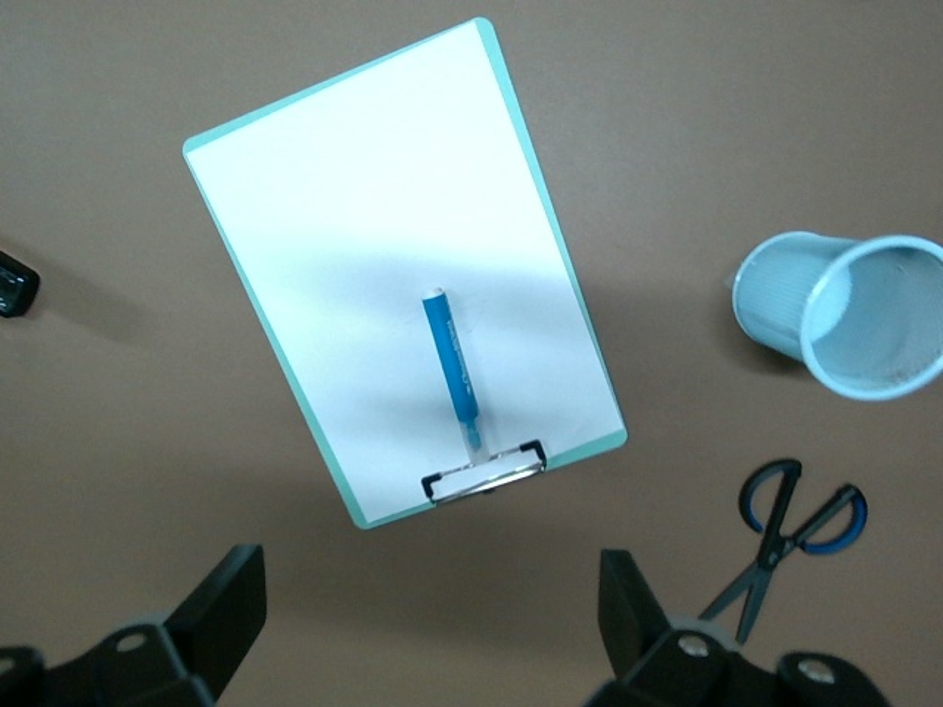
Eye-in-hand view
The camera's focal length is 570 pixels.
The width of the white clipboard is 8.7 in.
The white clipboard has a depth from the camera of 15.3 in.
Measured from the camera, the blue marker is 15.8 in away.
